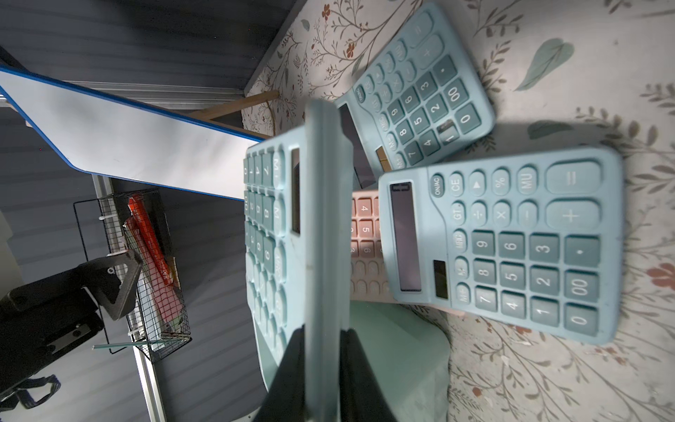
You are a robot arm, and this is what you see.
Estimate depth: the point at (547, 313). 16.7 cm
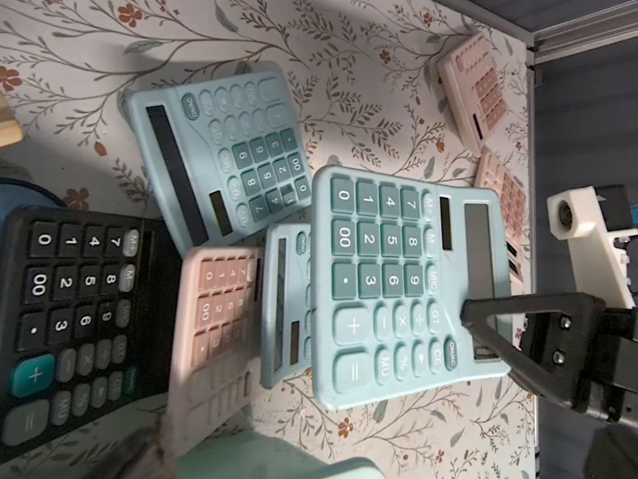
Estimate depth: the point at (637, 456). 7.8 cm
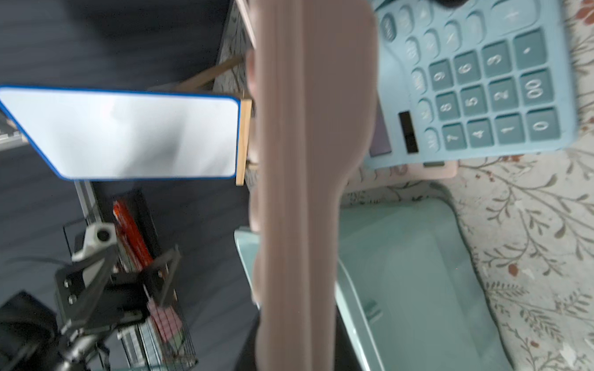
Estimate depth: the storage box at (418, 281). 23.0 cm
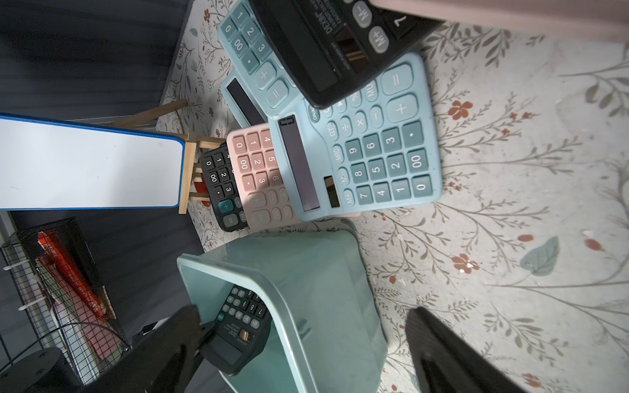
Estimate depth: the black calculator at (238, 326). 33.7 cm
